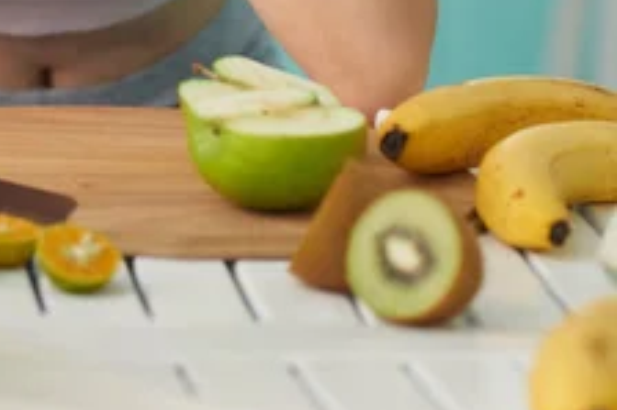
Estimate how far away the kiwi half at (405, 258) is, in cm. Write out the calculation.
Edges: (414, 188), (414, 327)
True span: about 5.0 cm
Apparent span = 327 - 188 = 139 px
Focal length: about 3820 px
Depth = focal length * true span / apparent span = 3820 * 5.0 / 139 = 137.4 cm
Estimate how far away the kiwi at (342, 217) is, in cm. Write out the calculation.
Edges: (385, 161), (311, 288)
True span: about 5.5 cm
Apparent span = sqrt((385 - 311)^2 + (288 - 161)^2) = 147 px
Depth = focal length * true span / apparent span = 3820 * 5.5 / 147 = 142.9 cm
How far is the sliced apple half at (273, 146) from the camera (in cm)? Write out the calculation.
Edges: (182, 115), (365, 149)
True span: about 7.4 cm
Apparent span = sqrt((365 - 182)^2 + (149 - 115)^2) = 186 px
Depth = focal length * true span / apparent span = 3820 * 7.4 / 186 = 152.0 cm
